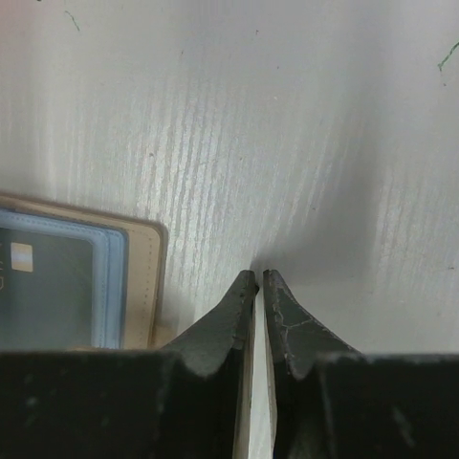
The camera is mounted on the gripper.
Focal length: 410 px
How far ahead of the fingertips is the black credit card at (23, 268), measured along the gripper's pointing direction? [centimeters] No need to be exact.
1 centimeter along the approach axis.
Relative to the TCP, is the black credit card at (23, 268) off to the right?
nope
